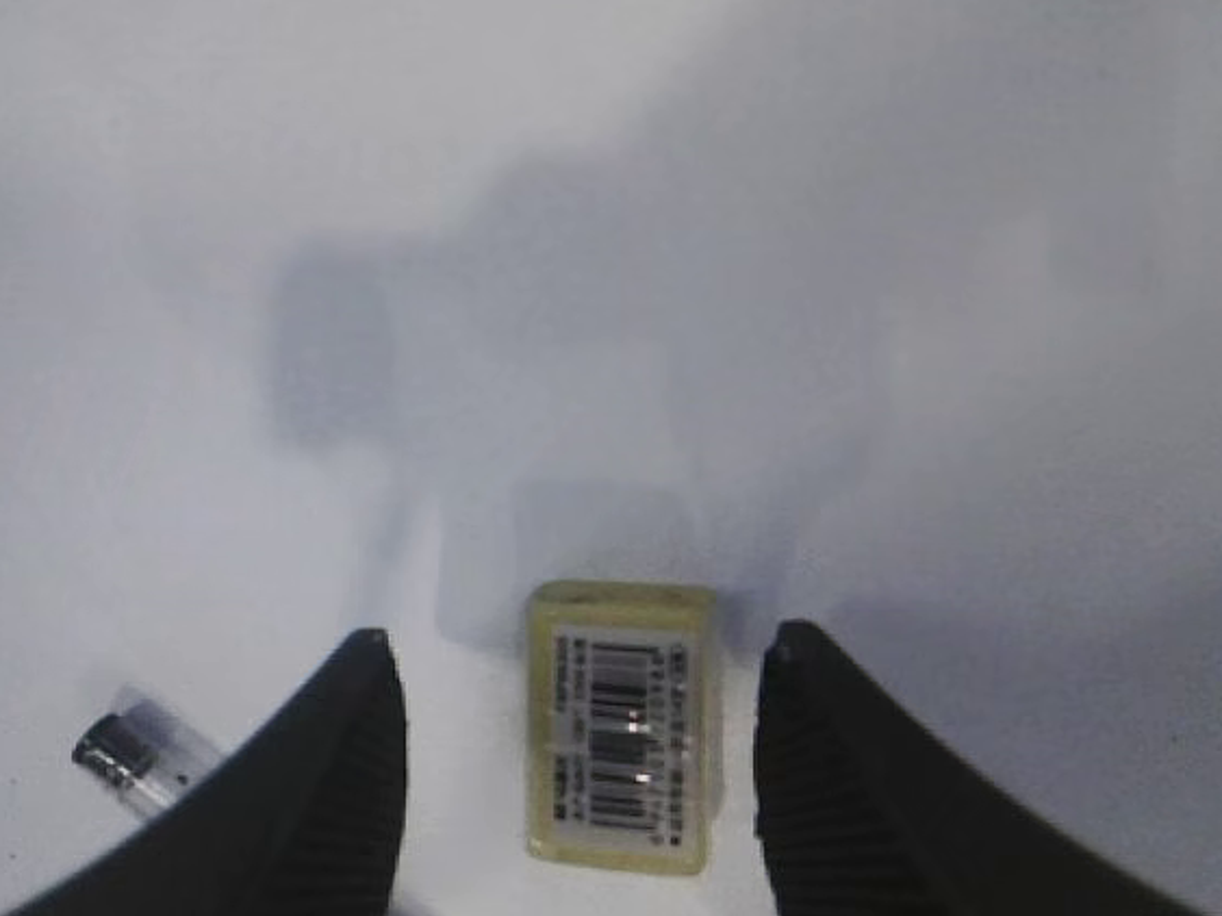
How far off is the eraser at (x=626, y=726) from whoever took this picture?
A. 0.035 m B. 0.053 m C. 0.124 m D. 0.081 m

C. 0.124 m

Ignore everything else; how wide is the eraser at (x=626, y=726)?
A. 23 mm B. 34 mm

A. 23 mm

